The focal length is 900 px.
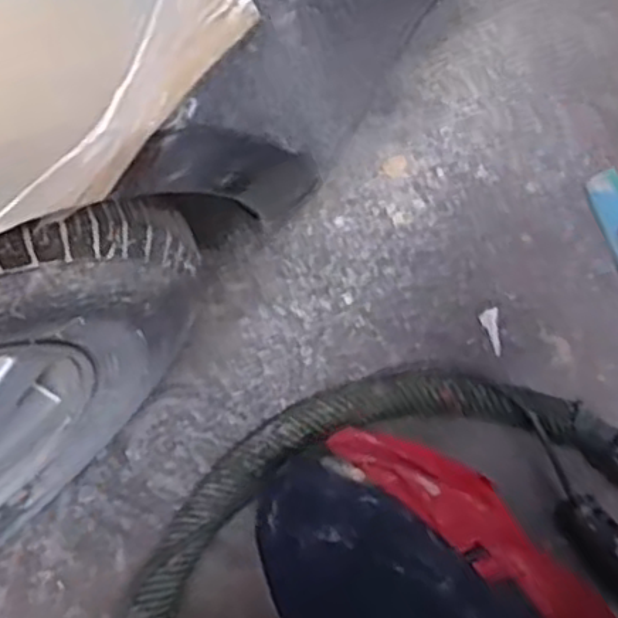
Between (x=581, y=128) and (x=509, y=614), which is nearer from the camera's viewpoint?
(x=509, y=614)

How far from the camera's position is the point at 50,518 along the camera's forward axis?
905mm

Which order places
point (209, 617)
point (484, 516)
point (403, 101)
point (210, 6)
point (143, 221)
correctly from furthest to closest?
point (403, 101) → point (209, 617) → point (484, 516) → point (143, 221) → point (210, 6)

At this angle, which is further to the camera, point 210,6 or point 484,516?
point 484,516

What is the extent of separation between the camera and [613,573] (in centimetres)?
85.6

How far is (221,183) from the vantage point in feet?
1.624

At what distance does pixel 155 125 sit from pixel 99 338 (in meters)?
0.256

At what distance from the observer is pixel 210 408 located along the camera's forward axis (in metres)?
0.923

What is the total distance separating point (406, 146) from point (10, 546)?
22.73 inches

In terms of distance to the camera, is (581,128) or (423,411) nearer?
(423,411)

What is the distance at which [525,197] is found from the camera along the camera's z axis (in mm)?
965

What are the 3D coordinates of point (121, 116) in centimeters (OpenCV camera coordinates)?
(-7.8, -8.0, 36.6)

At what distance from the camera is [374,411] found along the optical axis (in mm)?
886

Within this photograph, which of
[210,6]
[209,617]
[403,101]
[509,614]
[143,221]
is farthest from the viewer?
[403,101]

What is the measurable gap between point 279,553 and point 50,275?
13.67 inches

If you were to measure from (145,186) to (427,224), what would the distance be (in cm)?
56.9

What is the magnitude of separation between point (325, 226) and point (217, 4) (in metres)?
0.580

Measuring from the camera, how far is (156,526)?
2.986 feet

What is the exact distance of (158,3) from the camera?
0.346m

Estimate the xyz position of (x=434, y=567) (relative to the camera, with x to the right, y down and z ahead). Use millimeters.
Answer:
(88, 180, 656)

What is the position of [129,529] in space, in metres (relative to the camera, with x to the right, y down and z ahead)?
(-0.177, 0.215, 0.906)

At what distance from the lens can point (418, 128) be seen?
3.210ft

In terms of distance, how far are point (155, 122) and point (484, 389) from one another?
57.3 centimetres
